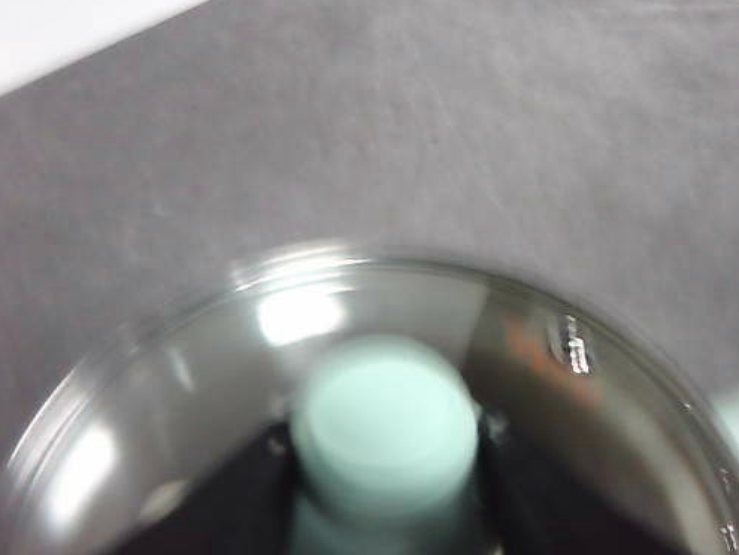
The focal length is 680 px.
What is the depth value of the point at (291,516)? A rough figure will do. Tell me briefly.
Its depth is about 110 mm.
Which sits further from the lens, the point at (603,234) or the point at (702,23)? Tell me briefly.
The point at (702,23) is further away.
How far is the point at (115,446) from the point at (350,18)? A rough figure will do. Tell me briefly.
My estimate is 517 mm.
What's the difference between how far the point at (17,325) is and how far the point at (115,446) is from the camera? A rough figure will do. Tell me briefly.
It's 203 mm deeper.
dist the point at (702,23) to the point at (350,32)? A rough figure will do. Tell me briefly.
Around 314 mm.
Let me know the depth of the point at (350,18). A rough figure will do. Tell me briefly.
I'd estimate 600 mm.
distance from camera to the point at (350,32)? A rough figure will do. Tell me briefly.
Roughly 582 mm.
